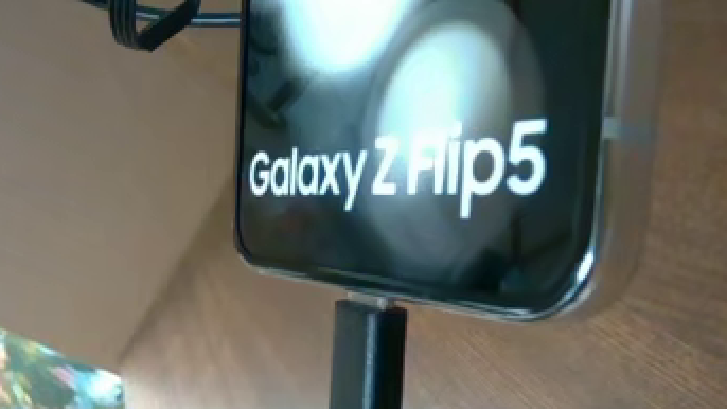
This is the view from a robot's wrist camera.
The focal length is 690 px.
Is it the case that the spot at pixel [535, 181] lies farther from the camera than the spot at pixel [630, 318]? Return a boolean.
False
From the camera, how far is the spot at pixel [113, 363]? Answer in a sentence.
Its depth is about 34.3in.
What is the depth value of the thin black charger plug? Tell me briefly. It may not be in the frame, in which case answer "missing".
About 3.6in from the camera.
